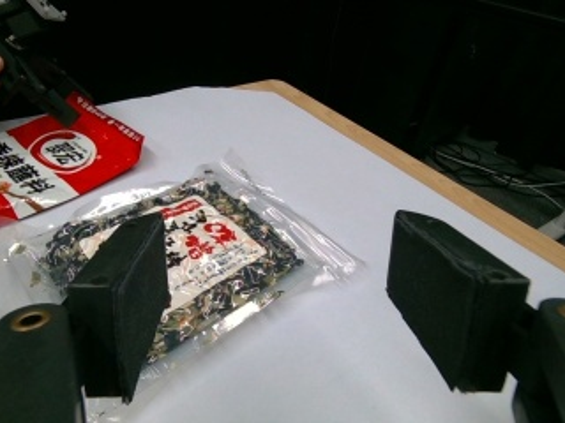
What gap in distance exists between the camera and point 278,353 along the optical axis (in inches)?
10.64

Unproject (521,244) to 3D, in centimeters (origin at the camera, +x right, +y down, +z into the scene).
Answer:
(24.7, 3.4, 42.1)

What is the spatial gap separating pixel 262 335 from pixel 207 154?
247mm

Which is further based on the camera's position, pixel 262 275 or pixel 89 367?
pixel 262 275

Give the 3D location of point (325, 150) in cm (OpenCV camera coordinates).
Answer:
(5.4, -7.8, 49.7)

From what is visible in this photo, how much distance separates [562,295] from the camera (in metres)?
0.361

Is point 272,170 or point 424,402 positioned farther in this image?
point 272,170

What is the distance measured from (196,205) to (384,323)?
190 mm

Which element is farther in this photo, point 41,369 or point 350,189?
point 350,189

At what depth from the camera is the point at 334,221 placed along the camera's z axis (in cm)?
39.1

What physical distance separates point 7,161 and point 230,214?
0.812 ft

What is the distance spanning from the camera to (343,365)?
272 mm

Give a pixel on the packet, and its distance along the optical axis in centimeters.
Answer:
[182,256], 30.4 centimeters

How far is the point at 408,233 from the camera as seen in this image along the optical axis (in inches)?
3.63

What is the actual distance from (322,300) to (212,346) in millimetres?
97

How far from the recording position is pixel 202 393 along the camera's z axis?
0.239 metres

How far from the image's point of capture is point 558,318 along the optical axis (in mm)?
65

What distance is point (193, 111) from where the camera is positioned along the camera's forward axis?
1.732 feet
